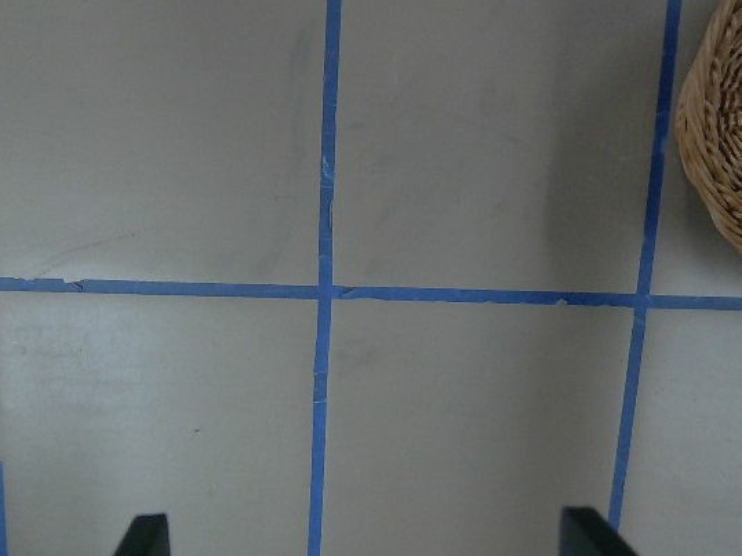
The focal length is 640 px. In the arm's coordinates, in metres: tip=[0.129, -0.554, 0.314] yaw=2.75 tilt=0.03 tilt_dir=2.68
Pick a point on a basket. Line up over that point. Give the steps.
Basket: pixel (713, 115)
Going straight down, the gripper lands at: (321, 329)
Error right in the picture ≈ 0.235 m
Error up in the picture ≈ 0.136 m
Picture right, in the arm's axes = (cos(yaw), sin(yaw)) = (cos(2.75), sin(2.75)) = (-0.924, 0.382)
Picture up, in the arm's axes = (-sin(yaw), cos(yaw)) = (-0.382, -0.924)
Move = error right · picture right + error up · picture up = 0.235 · (-0.924, 0.382) + 0.136 · (-0.382, -0.924) = (-0.269, -0.036) m
Goal = tip + move = (0.129, -0.554) + (-0.269, -0.036) = (-0.140, -0.590) m
Length of the move = √((-0.269)² + (-0.036)²) = 0.271 m
Already lined up (within 0.02 m)? 0.271 ≥ 0.02, so no
